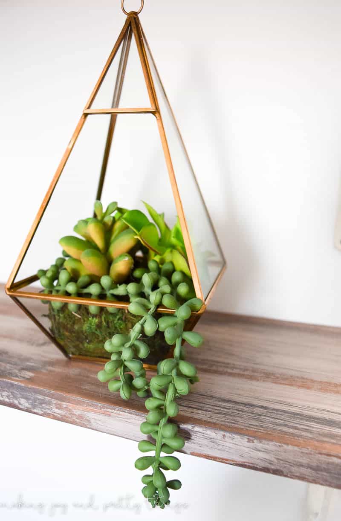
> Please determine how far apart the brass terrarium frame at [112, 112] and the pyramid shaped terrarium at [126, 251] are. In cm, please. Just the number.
8.8
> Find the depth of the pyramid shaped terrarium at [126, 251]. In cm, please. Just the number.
40.0
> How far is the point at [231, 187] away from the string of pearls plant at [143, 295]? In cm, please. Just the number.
14.1
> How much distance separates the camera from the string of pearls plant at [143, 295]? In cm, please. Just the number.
38.5
